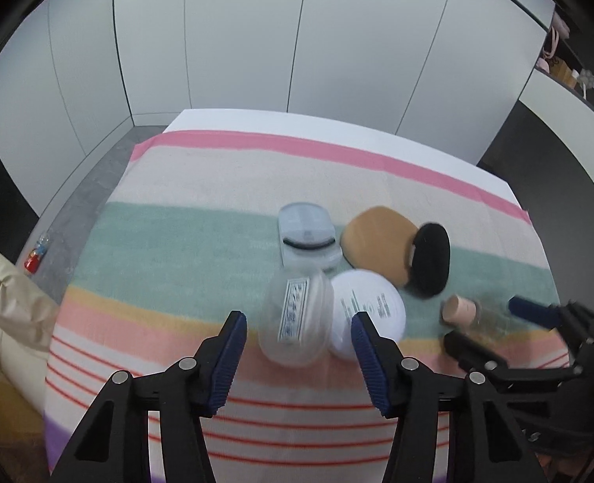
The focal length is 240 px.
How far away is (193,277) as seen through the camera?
0.475ft

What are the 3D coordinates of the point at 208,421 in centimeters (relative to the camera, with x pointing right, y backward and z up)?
(-4.9, -9.8, -9.7)

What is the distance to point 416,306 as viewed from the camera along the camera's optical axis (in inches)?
6.01

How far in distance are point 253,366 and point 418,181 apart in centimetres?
23.7

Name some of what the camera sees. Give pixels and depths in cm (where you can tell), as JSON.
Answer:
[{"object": "clear jar", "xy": [296, 322]}, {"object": "white tin", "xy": [381, 306], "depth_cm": 13.3}]

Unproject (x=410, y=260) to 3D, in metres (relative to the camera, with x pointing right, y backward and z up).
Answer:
(0.074, -0.144, -0.012)

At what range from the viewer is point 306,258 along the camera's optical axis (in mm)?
147

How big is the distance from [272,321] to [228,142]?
7.49 inches

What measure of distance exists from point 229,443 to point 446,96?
43.17 inches

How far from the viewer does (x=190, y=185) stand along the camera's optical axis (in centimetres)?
18.9

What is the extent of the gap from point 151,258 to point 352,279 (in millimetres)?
136

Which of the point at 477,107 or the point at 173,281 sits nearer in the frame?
the point at 173,281

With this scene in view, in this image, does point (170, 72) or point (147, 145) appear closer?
point (147, 145)

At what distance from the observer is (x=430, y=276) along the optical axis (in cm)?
14.3

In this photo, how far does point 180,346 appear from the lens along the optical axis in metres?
0.119

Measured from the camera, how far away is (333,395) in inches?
4.54

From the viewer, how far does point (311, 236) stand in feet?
0.508

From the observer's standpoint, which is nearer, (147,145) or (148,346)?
(148,346)
